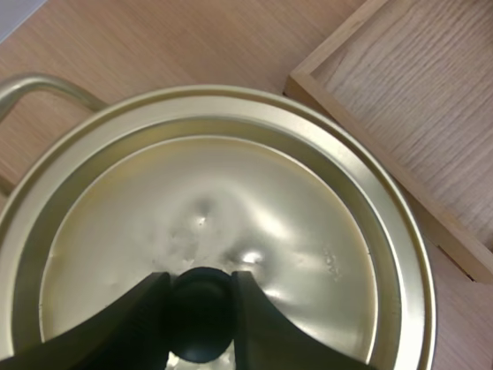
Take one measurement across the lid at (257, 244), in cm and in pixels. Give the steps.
Real span ≈ 16.3 cm
Edges: (4, 211), (427, 266)
Apparent span = √((427 − 4)² + (266 − 211)²) = 427 px
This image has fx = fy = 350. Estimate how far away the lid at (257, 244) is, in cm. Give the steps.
Distance = focal length × real span / apparent span = 350 × 16.3 / 427 = 13.4 cm
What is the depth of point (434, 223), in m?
0.186
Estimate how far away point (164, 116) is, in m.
0.134
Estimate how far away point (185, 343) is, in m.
0.116
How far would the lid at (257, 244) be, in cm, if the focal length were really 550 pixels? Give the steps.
Distance = focal length × real span / apparent span = 550 × 16.3 / 427 = 21.0 cm
